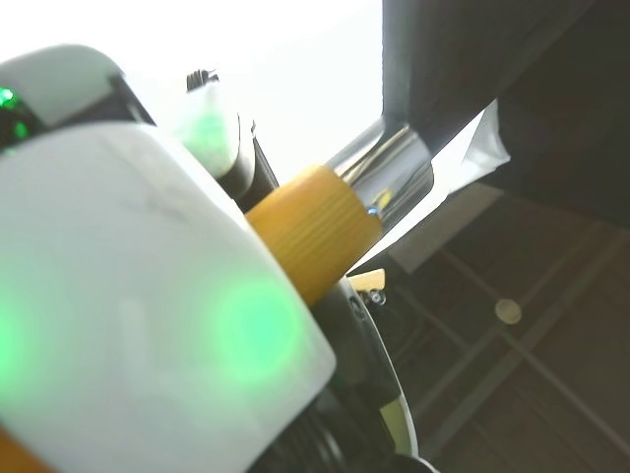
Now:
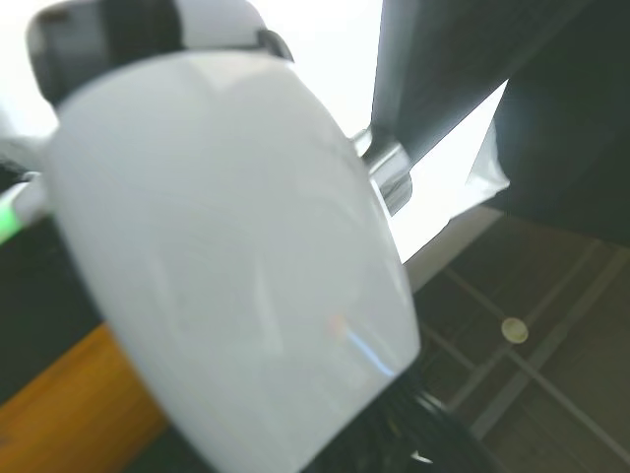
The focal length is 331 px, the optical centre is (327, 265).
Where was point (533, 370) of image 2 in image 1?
[524, 350]
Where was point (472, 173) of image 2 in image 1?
[472, 147]
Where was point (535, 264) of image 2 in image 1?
[533, 245]
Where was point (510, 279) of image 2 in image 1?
[506, 260]
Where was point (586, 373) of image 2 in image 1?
[576, 354]
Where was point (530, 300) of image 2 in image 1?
[525, 281]
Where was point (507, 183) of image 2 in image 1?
[507, 158]
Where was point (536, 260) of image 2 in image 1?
[534, 241]
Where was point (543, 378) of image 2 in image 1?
[534, 359]
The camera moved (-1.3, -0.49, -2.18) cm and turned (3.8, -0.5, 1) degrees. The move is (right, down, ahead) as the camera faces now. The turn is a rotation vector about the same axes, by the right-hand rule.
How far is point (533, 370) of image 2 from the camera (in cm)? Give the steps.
Same point in image 1: (524, 350)
Lens distortion: too large to triangulate
Estimated depth ≈ 187.6 cm
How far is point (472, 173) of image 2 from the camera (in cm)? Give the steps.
Same point in image 1: (472, 147)
Lens distortion: small
With the camera's turn undone = (472, 147) rotated by (-3.8, 0.5, -1) degrees = (470, 168)
Parallax in y = 168 − 173 = -5 px, too small to triangulate
Estimated depth ≈ 65.1 cm
